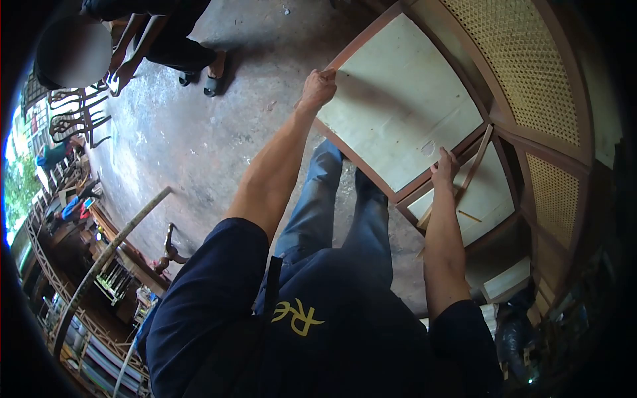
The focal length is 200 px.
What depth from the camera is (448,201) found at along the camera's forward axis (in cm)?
39.1

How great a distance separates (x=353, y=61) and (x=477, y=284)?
1.39m

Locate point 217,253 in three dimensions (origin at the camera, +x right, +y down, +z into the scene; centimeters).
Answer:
(-10.5, 6.7, 19.3)

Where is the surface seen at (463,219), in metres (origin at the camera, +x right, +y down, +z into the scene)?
(0.585, 0.113, 0.647)

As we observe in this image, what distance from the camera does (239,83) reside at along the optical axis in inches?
38.04

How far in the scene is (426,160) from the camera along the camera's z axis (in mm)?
576

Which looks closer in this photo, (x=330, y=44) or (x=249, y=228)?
(x=249, y=228)

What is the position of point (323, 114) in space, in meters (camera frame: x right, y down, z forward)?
(0.023, -0.221, 0.561)

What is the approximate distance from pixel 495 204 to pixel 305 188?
0.79 m

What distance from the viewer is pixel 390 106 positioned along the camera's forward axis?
0.51 m

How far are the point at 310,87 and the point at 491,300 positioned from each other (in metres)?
1.92

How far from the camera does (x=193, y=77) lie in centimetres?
95.4

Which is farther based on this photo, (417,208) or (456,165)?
(417,208)

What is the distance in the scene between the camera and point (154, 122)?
1.23m

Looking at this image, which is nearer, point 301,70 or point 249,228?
point 249,228

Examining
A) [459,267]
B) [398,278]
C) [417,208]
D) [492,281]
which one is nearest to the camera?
[459,267]

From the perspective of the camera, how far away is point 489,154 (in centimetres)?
49.5

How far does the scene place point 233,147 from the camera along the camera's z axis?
1198 millimetres

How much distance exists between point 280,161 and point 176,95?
133.2 cm

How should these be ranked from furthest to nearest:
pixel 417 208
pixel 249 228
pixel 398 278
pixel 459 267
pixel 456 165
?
pixel 398 278 > pixel 417 208 > pixel 456 165 > pixel 459 267 > pixel 249 228

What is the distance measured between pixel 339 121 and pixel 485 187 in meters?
0.59

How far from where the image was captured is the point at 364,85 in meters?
0.49

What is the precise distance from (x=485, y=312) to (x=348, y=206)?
57.56 inches
